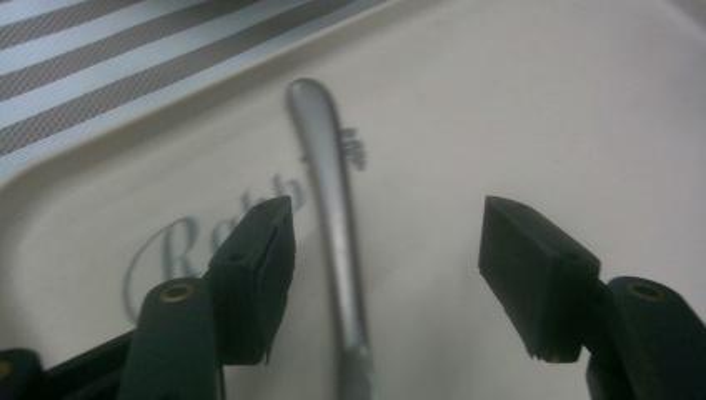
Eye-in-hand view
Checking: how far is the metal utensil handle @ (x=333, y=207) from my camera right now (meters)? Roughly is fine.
0.14
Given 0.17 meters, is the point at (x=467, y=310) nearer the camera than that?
Yep.
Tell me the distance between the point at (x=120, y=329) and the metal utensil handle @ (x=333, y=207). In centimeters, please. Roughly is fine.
8
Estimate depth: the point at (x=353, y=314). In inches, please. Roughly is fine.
5
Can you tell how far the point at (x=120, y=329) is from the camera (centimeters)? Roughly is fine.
11
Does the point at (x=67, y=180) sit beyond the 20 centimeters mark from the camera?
Nope.
